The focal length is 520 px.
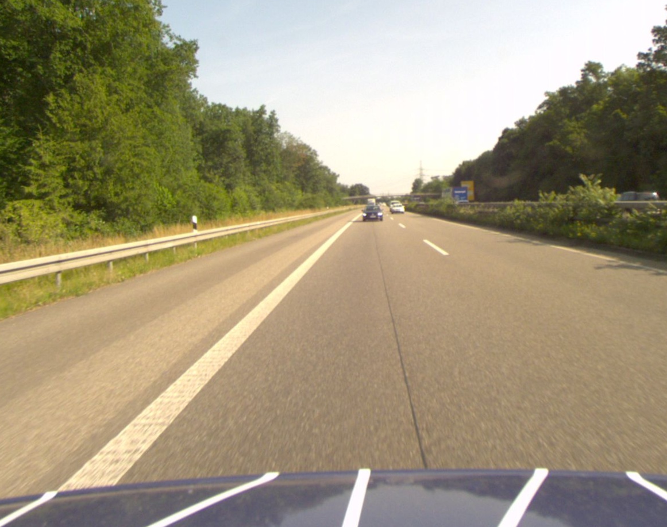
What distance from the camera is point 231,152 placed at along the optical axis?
7245 cm

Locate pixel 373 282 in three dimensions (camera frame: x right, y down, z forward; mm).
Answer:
(889, 365, 11061)

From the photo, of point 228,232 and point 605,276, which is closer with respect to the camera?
point 605,276

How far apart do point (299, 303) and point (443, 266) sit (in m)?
5.15

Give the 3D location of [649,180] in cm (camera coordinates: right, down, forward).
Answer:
(4149, -1088, 6510)

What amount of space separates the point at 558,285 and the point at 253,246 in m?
14.3

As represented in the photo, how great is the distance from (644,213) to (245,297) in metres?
11.8

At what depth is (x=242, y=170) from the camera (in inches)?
2878

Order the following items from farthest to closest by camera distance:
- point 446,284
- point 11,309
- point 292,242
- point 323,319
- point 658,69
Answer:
point 658,69
point 292,242
point 446,284
point 11,309
point 323,319

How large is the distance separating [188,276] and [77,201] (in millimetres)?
25292

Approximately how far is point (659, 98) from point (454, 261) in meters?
62.4

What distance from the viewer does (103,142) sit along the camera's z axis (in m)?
34.7

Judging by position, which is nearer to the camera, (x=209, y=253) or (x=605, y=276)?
(x=605, y=276)

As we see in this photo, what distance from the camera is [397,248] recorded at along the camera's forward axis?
18.6 metres

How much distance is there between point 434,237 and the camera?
2320 cm

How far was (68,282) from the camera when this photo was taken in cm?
1089

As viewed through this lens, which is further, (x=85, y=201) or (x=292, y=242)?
(x=85, y=201)

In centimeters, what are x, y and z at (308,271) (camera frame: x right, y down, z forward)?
(-59, 15, 1336)

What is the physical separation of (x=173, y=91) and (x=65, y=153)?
1441 centimetres

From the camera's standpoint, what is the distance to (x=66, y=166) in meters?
31.5

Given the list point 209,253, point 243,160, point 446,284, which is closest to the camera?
point 446,284

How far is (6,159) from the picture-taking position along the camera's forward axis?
37974 mm

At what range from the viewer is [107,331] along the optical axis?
25.3 feet
